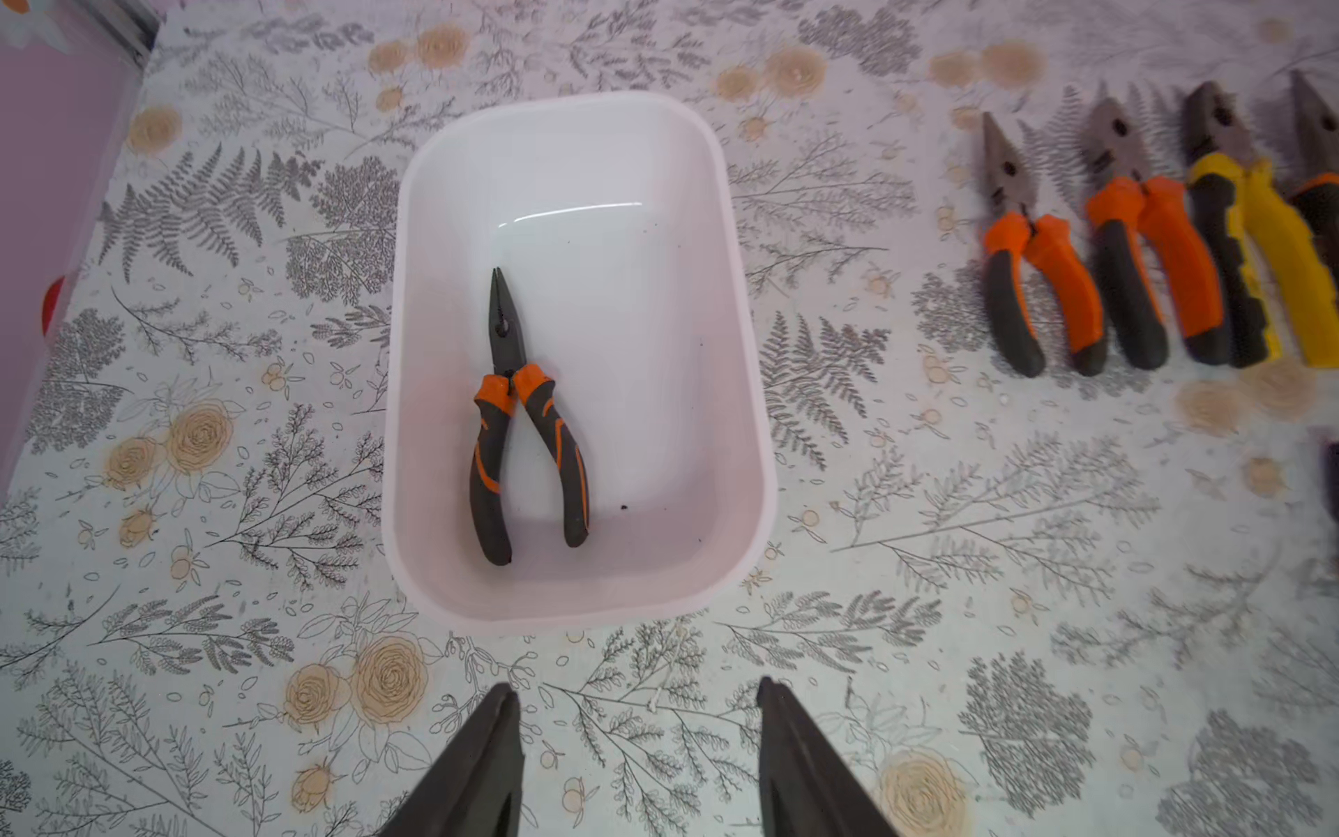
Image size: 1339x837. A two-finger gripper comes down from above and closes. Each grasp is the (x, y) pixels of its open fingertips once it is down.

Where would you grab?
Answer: [[673, 316], [776, 271]]

